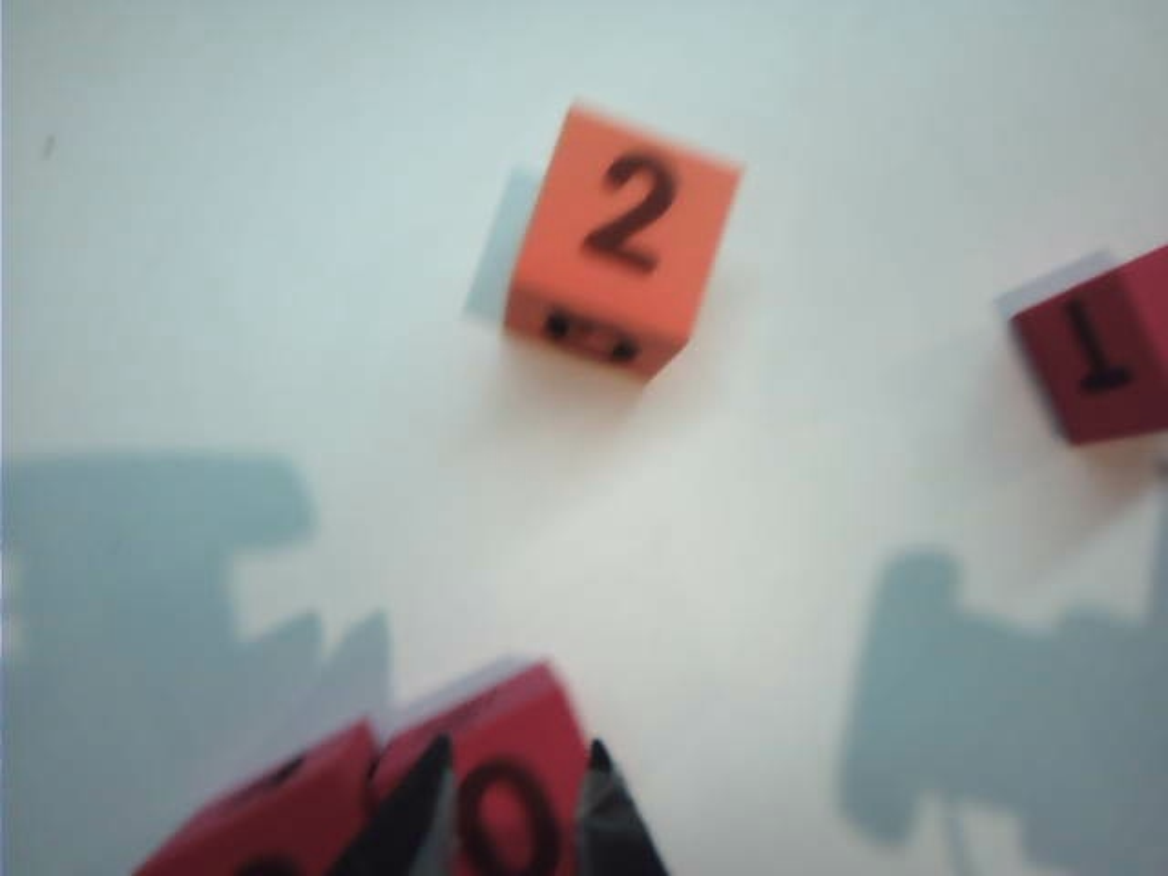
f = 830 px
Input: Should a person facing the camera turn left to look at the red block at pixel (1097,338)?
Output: yes
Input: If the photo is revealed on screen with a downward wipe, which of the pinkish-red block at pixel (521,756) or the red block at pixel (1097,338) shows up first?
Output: the red block
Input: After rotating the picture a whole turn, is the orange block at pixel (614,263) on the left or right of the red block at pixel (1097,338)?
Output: left
